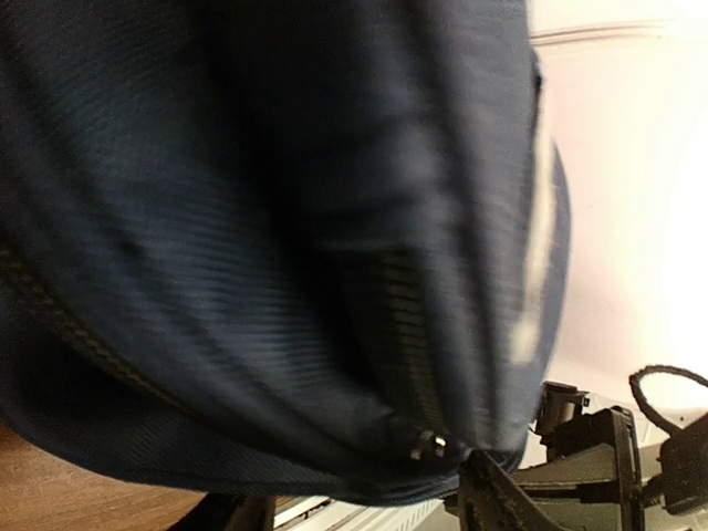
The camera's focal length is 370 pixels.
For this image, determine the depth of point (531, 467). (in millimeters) Its depth is about 137 mm.
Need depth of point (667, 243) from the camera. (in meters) Looks like 0.569 m.
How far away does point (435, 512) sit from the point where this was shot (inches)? Estimated at 15.5 in.
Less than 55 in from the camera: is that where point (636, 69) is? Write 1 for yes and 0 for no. 1
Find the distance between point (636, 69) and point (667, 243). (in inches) ~15.8 in
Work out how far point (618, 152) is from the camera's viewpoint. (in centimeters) Depth: 63.1 cm.
